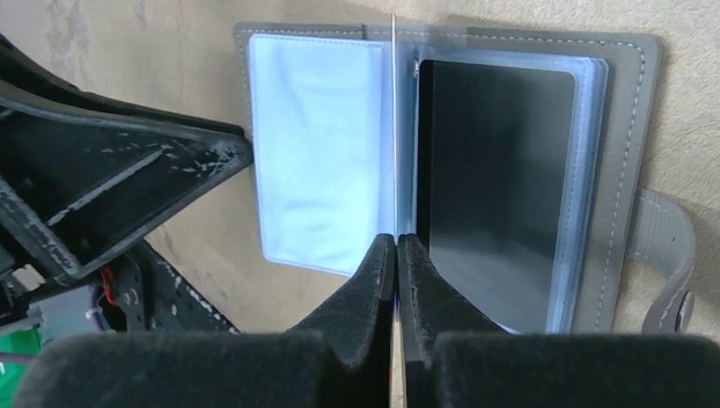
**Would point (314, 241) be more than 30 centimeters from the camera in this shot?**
no

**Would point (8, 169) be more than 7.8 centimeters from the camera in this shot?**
yes

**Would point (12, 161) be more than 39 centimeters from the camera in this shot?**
no

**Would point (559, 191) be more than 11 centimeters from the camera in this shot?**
yes

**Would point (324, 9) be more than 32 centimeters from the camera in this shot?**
no

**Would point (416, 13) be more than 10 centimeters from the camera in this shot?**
yes

